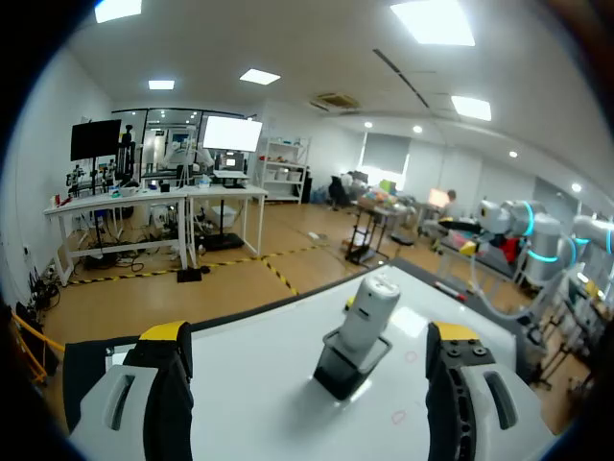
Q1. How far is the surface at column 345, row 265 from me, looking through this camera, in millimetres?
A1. 2431 millimetres.

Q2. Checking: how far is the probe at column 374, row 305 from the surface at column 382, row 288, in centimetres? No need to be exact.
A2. 2 centimetres.

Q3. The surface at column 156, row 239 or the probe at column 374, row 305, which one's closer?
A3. The probe at column 374, row 305.

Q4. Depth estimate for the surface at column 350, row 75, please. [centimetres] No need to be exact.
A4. 232 centimetres.

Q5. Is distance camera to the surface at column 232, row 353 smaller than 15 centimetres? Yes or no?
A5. No.

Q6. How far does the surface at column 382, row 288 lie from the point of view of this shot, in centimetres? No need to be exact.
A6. 20 centimetres.

